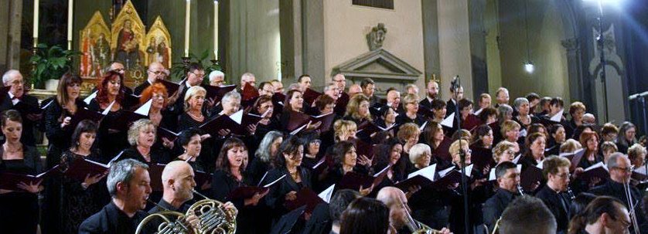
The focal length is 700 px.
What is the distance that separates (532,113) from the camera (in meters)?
8.50

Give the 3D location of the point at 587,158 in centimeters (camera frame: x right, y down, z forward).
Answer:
(255, 40, 682)

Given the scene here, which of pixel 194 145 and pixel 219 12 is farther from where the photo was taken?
pixel 219 12

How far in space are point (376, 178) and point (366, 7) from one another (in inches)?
230

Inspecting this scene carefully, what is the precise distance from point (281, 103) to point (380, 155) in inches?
48.0

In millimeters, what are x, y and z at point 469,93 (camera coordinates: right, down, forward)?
(2246, -357, 10836)

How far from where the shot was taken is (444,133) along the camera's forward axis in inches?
270

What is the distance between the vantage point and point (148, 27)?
13.2m

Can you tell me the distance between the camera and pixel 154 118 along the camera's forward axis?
17.3ft

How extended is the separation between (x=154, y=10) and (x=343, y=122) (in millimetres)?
8761

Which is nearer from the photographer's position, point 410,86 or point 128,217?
point 128,217

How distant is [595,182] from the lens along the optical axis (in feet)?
20.0

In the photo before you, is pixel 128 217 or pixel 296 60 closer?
pixel 128 217

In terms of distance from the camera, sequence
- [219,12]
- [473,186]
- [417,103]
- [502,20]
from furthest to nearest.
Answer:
[502,20], [219,12], [417,103], [473,186]

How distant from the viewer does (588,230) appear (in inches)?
127

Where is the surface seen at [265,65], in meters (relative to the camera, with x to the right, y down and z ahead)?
(-0.94, -0.83, 11.32)

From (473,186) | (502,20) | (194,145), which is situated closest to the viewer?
(194,145)

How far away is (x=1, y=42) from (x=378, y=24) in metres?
5.16

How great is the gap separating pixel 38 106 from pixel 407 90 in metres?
3.92

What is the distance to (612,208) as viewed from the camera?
318cm

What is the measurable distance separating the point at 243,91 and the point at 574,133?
3.65 m

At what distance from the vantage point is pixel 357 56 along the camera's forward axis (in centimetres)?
1009

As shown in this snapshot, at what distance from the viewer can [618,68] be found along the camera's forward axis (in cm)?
1250
